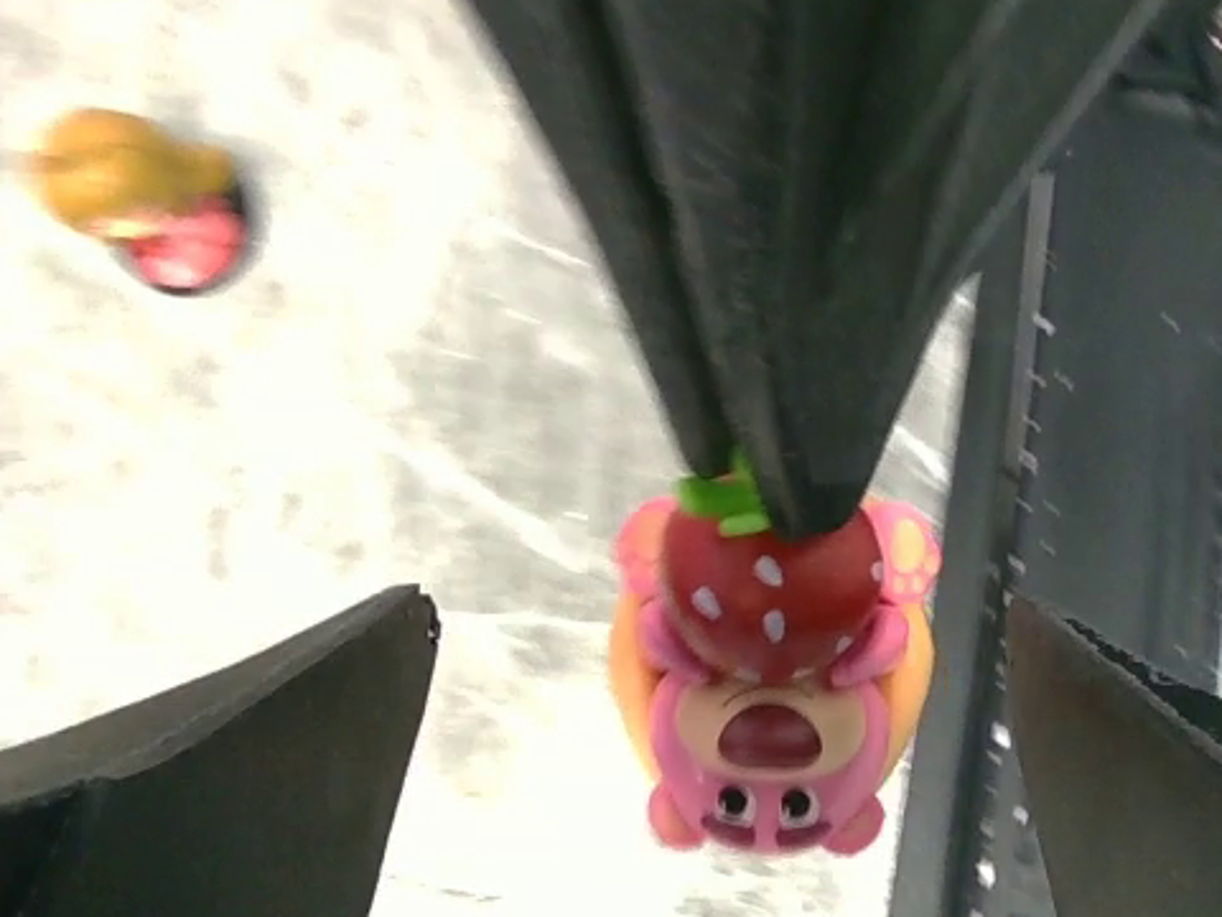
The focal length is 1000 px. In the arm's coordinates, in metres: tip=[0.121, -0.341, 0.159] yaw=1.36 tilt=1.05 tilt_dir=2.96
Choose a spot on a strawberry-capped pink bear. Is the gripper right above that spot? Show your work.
Strawberry-capped pink bear: at (765, 765)
Going straight down, the gripper lands at: (718, 616)
Gap right in the picture ≈ 0.009 m
Gap up in the picture ≈ -0.021 m
Picture right, in the arm's axes = (cos(yaw), sin(yaw)) = (cos(1.36), sin(1.36)) = (0.209, 0.978)
Picture up, in the arm's axes = (-sin(yaw), cos(yaw)) = (-0.978, 0.209)
Move = gap right × picture right + gap up × picture up = 0.009 × (0.209, 0.978) + (-0.021) × (-0.978, 0.209) = (0.022, 0.004) m
New position = tip + move = (0.121, -0.341) + (0.022, 0.004) = (0.143, -0.337) m
Distance to move = √(0.022² + 0.004²) = 0.022 m
Lined up (within 0.02 m)? 0.022 ≥ 0.02, so no
